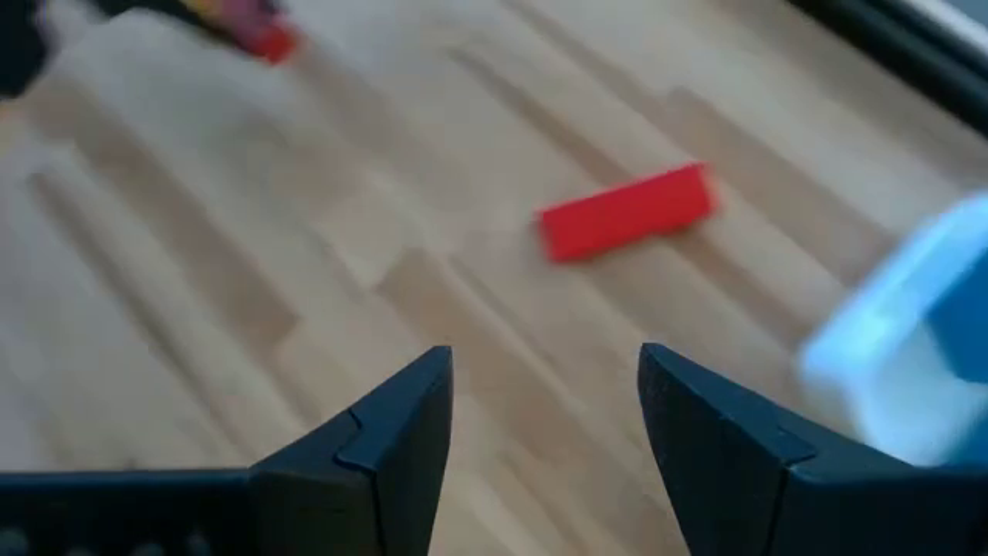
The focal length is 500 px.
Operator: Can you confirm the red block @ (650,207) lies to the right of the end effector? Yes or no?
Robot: Yes.
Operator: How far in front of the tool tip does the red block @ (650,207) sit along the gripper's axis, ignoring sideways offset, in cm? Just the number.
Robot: 16.2
